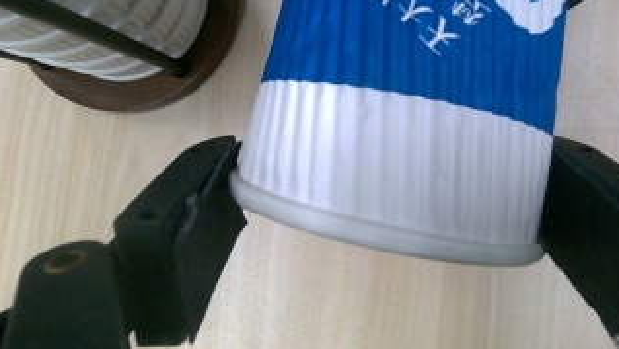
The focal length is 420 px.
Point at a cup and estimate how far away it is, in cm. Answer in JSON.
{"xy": [409, 77], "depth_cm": 6.0}
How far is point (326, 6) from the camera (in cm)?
6.4
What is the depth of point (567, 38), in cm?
19.8
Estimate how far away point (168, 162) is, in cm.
20.2
